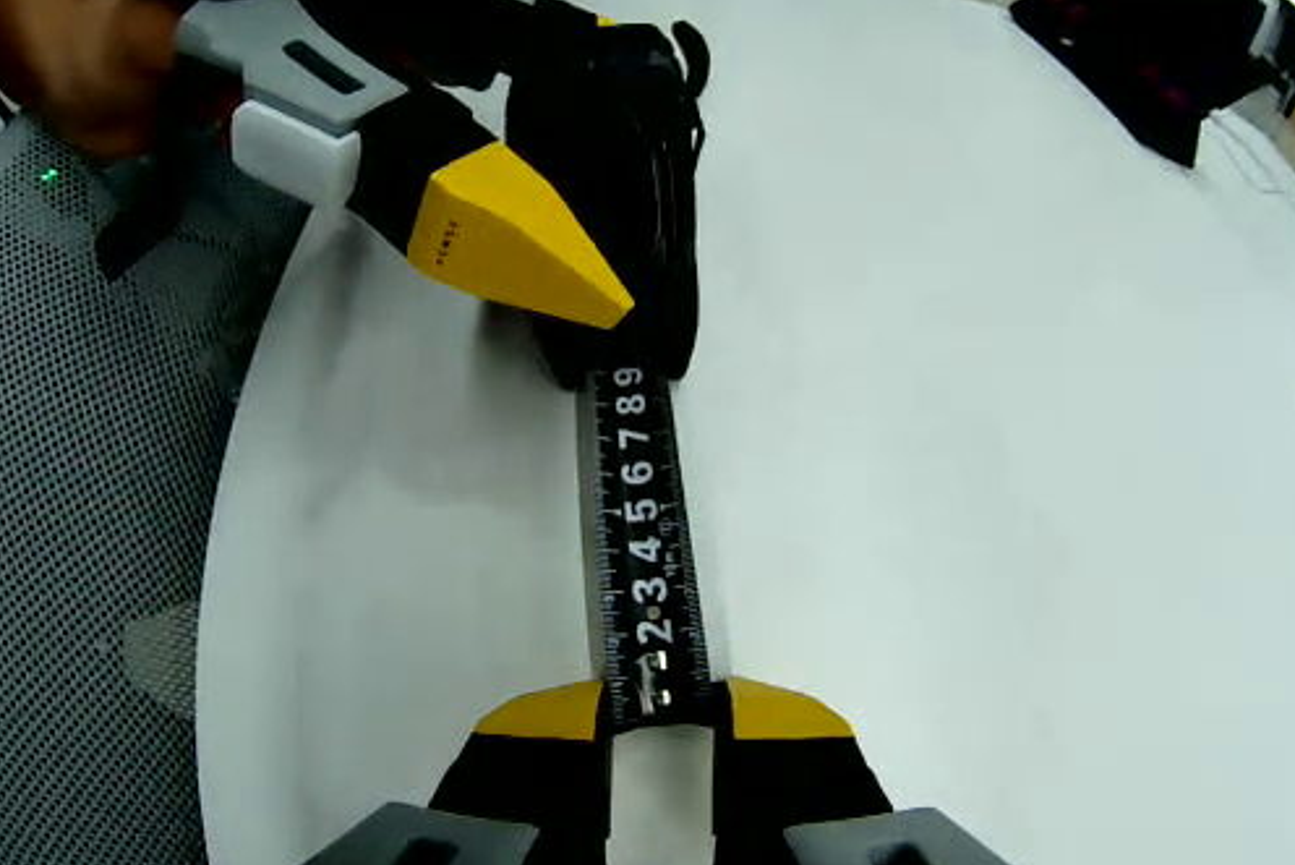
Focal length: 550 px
Teleop here, how wide is the squat black plastic tape measure at pixel (x=654, y=667) so I can set the jaws?
=> 21 mm.
So how far away from us is the squat black plastic tape measure at pixel (x=654, y=667) in this picture?
(a) 435 mm (b) 273 mm (c) 107 mm (d) 171 mm
=> (c) 107 mm
